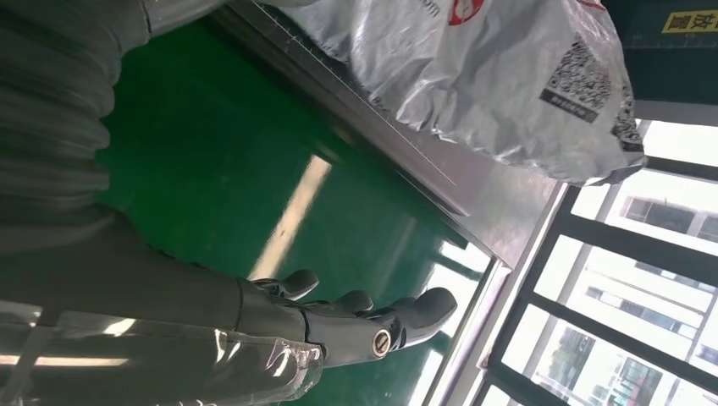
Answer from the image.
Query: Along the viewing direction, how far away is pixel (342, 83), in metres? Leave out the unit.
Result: 0.204
